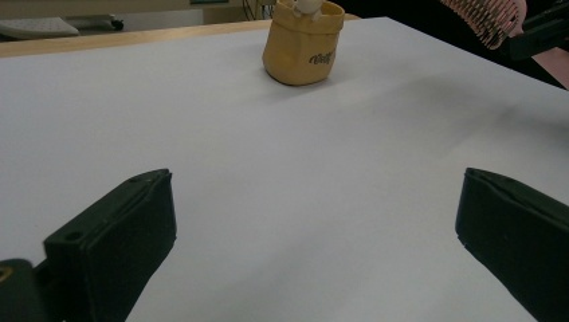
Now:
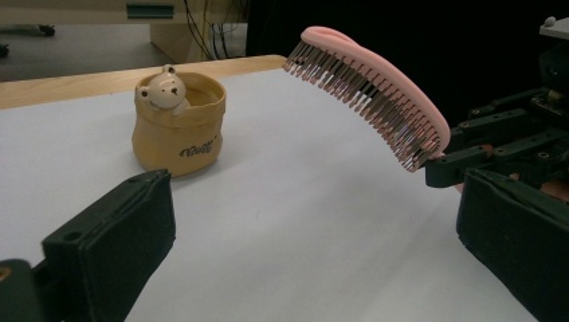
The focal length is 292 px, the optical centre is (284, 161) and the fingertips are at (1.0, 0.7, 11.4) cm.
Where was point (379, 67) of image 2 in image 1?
out of view
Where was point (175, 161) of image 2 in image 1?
[304, 68]
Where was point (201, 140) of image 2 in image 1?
[326, 49]
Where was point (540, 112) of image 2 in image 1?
out of view
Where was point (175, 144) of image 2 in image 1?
[307, 50]
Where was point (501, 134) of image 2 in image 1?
out of view
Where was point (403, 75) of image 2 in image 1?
out of view
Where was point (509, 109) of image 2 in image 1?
out of view
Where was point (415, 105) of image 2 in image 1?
out of view
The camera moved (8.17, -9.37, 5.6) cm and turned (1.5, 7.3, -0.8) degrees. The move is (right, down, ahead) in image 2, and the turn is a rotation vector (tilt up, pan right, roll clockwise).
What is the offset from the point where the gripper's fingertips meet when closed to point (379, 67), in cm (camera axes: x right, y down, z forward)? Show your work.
Match in image 1: out of view, so can't triangulate
Depth ≈ 16.4 cm
Right of the camera = (x − centre x) × depth / focal length = (379 − 284) × 16.4 / 292 = 5.3 cm
Down from the camera = (y − centre y) × depth / focal length = (67 − 161) × 16.4 / 292 = -5.3 cm
From the fingertips = (right, down, depth) − fingertips = (5.3, -5.3, 16.4) − (1.0, 0.7, 11.4) = (4.3, -6.0, 5.0) cm
Between the fingers? no
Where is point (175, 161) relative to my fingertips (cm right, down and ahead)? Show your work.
Match in image 1: (304, 68)
Lens distortion: small
With the camera's turn undone = (304, 68) rotated by (-1.5, -7.3, 0.8) degrees = (268, 76)
Shift in x = 268 − 175 = 93 px
Pixels from centre = 268 − 284 = -16 px
Depth = (focal length × move right − pixels from centre × move ahead) / shift = (292 × 8.17 − (-16) × 5.6) / 93 = (2385.64 − (-89.6)) / 93 = 2475.24 / 93 = 26.6 cm
Right of the camera = (x − centre x) × depth / focal length = (175 − 284) × 26.6 / 292 = -9.9 cm
Down from the camera = (y − centre y) × depth / focal length = (161 − 161) × 26.6 / 292 = 0.0 cm
From the fingertips = (right, down, depth) − fingertips = (-9.9, 0.0, 26.6) − (1.0, 0.7, 11.4) = (-10.9, -0.7, 15.2) cm
Between the fingers? no
